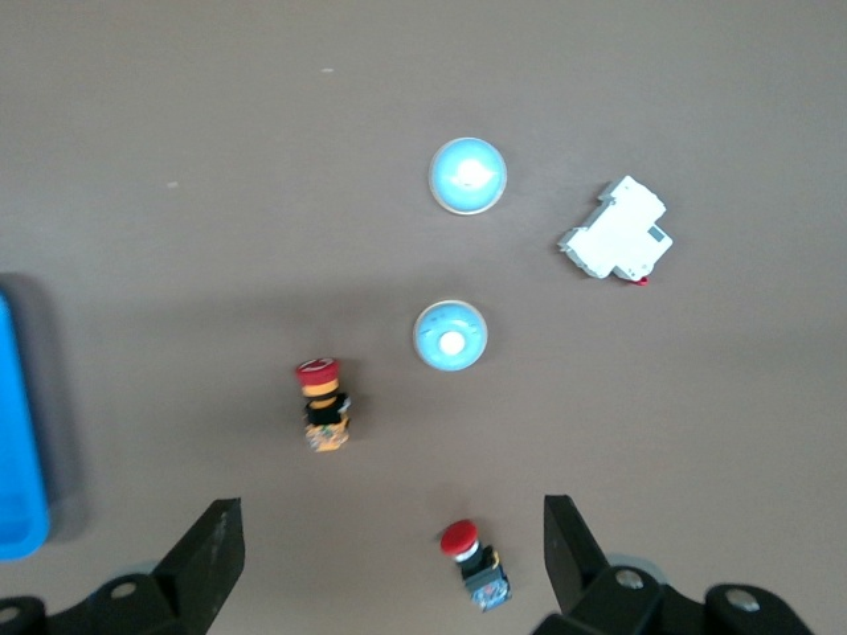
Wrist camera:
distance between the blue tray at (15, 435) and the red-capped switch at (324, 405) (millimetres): 276
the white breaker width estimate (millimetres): 81
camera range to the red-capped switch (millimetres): 452
